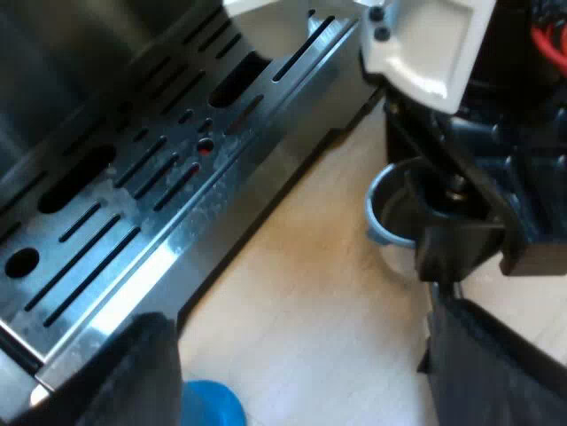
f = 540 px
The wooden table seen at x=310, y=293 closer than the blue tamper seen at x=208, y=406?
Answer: no
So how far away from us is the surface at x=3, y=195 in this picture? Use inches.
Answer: 12.3 in
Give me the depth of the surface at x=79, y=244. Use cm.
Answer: 28.6 cm
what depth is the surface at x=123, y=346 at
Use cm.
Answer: 9.9 cm
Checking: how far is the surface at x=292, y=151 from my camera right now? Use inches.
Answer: 12.7 in
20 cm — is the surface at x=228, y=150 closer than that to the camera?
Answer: no
